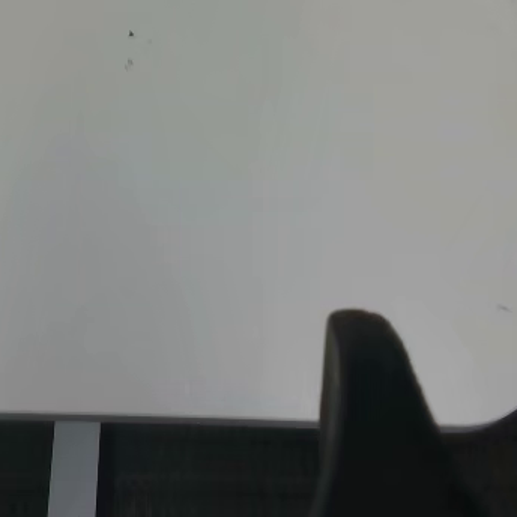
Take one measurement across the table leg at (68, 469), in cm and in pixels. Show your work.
True size: about 5.6 cm
Opposite edges: (52, 468), (97, 471)
Apparent size = sqrt((97 - 52)^2 + (471 - 468)^2) = 45 px
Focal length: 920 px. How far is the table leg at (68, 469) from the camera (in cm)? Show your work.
Distance from the camera = focal length * true size / apparent size = 920 * 5.6 / 45 = 114.5 cm
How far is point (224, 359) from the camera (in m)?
0.481
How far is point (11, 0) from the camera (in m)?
0.583
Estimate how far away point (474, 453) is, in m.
1.214
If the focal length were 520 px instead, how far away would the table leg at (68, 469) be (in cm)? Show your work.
Distance from the camera = focal length * true size / apparent size = 520 * 5.6 / 45 = 64.7 cm
